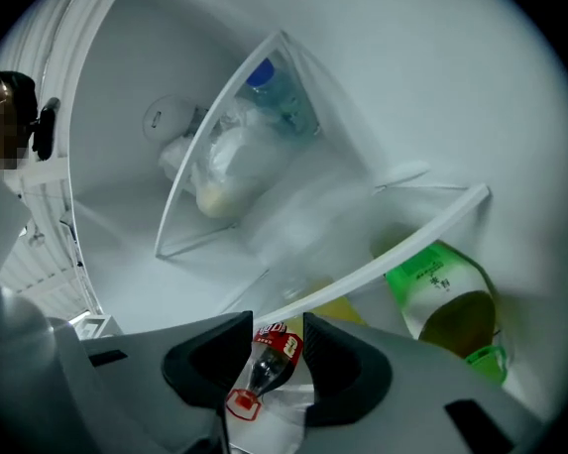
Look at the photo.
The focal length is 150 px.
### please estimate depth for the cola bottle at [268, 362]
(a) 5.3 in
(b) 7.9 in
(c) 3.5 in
b

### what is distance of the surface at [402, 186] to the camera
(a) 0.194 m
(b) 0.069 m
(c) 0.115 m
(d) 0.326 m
a

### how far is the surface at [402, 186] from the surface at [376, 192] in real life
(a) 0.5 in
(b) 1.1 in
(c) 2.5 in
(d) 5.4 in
d

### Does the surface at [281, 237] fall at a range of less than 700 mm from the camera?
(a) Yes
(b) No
a

